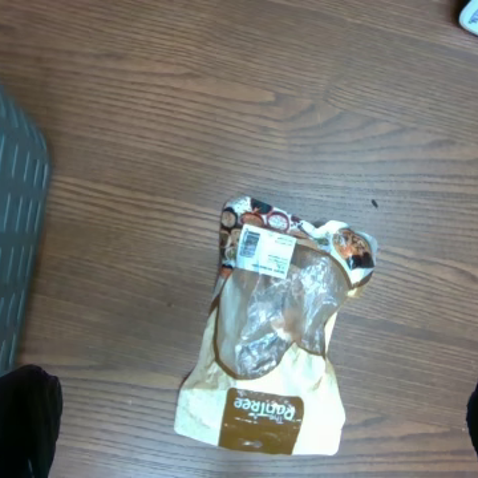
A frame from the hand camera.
**Along the line the hand is pointing, how far ahead of the fingertips does the tan bread bag near (260, 402) lie? Round it. Answer in a sentence.**
The axial distance from the jaws to the tan bread bag near (260, 402) is 20 centimetres.

**Does the white barcode label near (266, 246) lie closer than 51 centimetres to the tips of the claw?**
yes

**Based on the wrist camera, what up or down move of the end effector aligns it with the tan bread bag near (260, 402)? Round it. Answer in a sentence.**
The vertical component of the tan bread bag near (260, 402)'s offset from the gripper axis, in the wrist image, is 22 centimetres down.

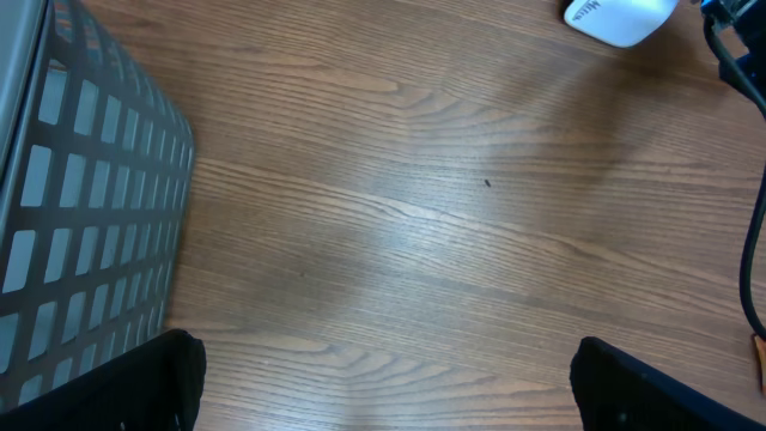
**Along the line the hand is pointing, how far ahead of the fingertips does the grey slotted basket near (97, 156) lie? Round it. Answer in a sentence.**
The axial distance from the jaws to the grey slotted basket near (97, 156) is 13 centimetres.

**Based on the wrist camera, what up or down move of the end effector aligns it with the grey slotted basket near (97, 156)? Round it. Answer in a sentence.**
The vertical component of the grey slotted basket near (97, 156)'s offset from the gripper axis, in the wrist image, is 1 centimetre up.

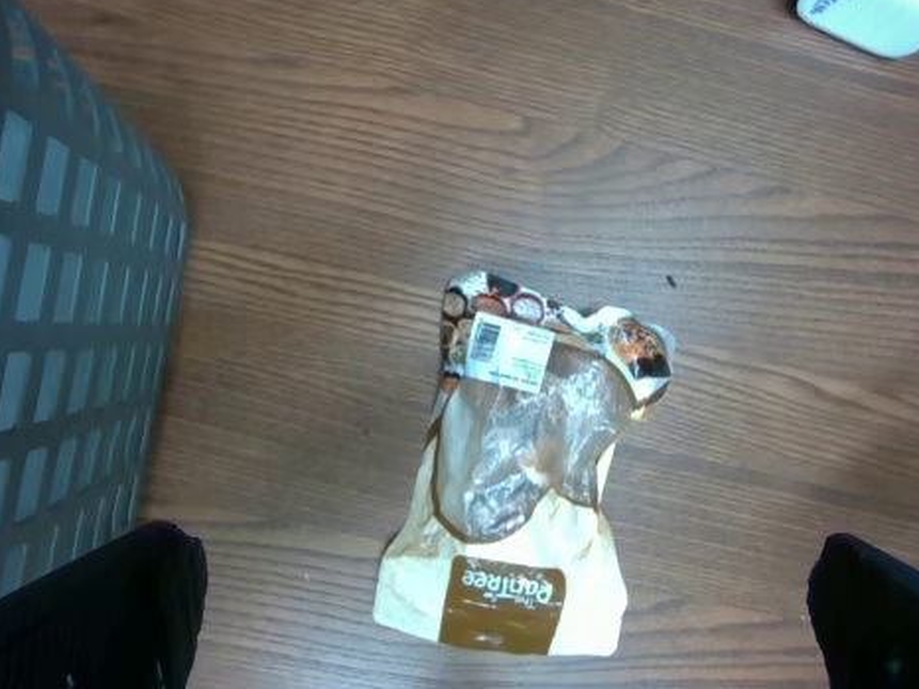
**Along the line the hand is pointing, how far ahead of the fingertips does the grey slotted basket near (28, 231) lie? Round it. Answer in a sentence.**
The axial distance from the jaws to the grey slotted basket near (28, 231) is 13 centimetres.

**Based on the wrist camera, what up or down move of the end effector aligns it with the tan bread bag near (501, 573)? Round it. Answer in a sentence.**
The vertical component of the tan bread bag near (501, 573)'s offset from the gripper axis, in the wrist image, is 22 centimetres down.

